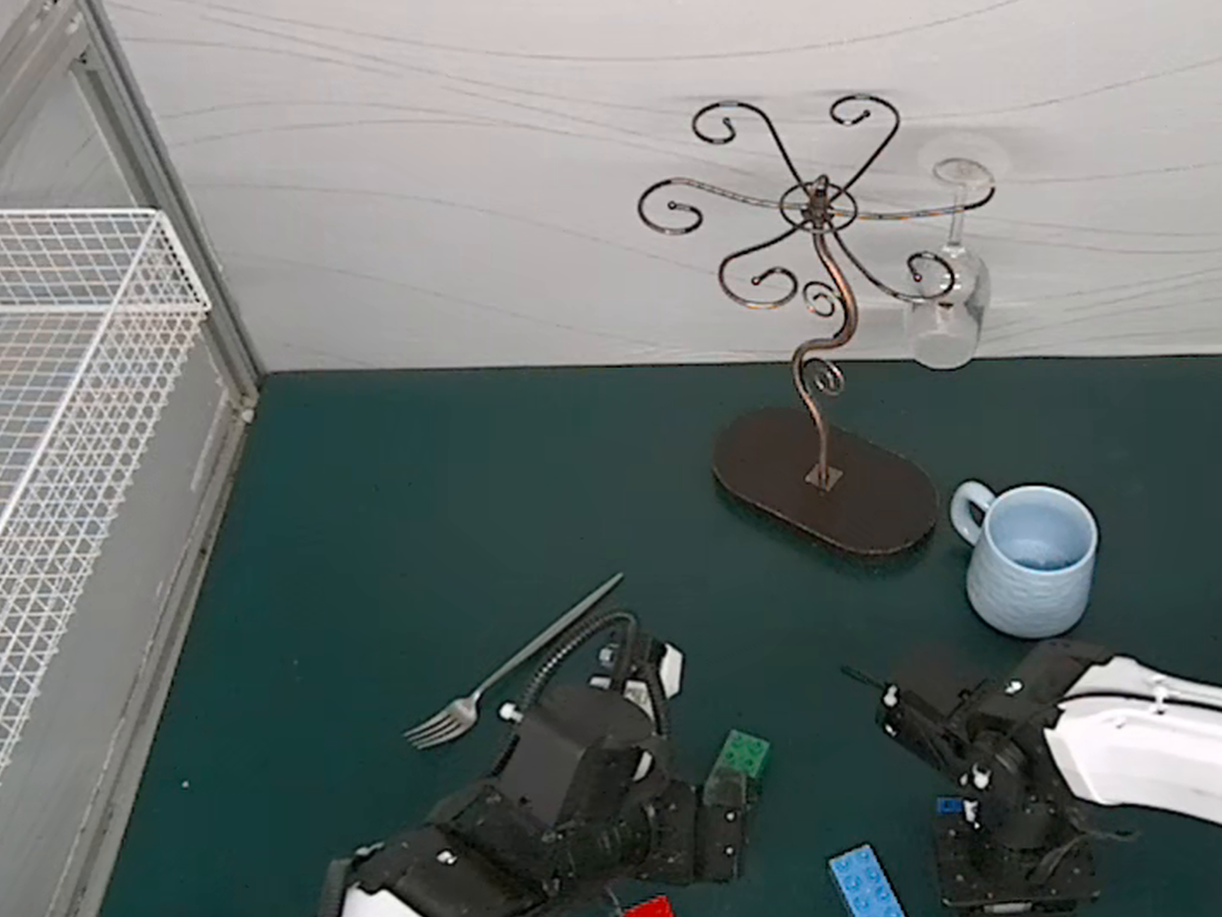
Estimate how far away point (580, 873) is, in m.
0.673
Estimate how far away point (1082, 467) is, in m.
1.190
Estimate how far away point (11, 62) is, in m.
0.878
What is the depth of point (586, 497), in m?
1.152
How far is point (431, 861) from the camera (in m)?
0.606
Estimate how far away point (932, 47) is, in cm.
99.2
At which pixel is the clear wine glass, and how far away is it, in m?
(939, 303), 1.005 m
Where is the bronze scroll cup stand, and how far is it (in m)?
(804, 481), 1.130 m
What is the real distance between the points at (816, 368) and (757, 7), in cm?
28.4
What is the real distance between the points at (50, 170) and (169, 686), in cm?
41.1
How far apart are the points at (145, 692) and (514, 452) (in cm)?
36.7
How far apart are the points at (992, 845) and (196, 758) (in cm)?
63.5
